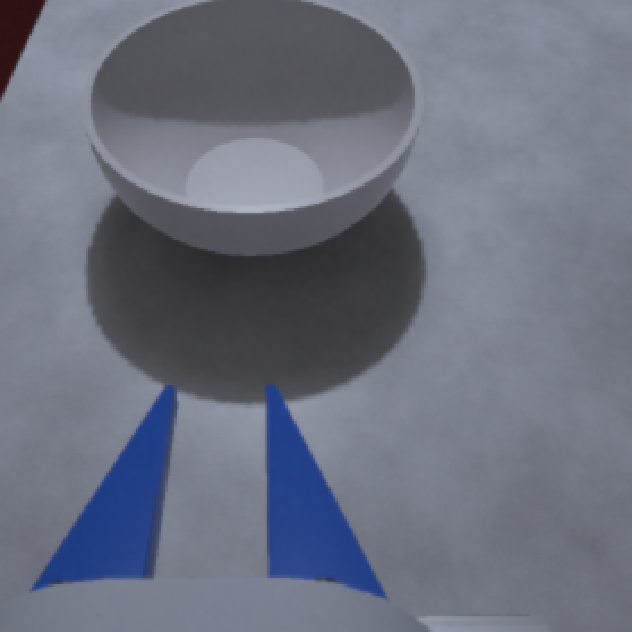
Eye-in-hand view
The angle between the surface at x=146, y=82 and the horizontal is 68°.
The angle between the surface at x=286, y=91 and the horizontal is 45°.
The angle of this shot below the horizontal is 54°.
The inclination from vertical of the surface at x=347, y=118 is 44°.
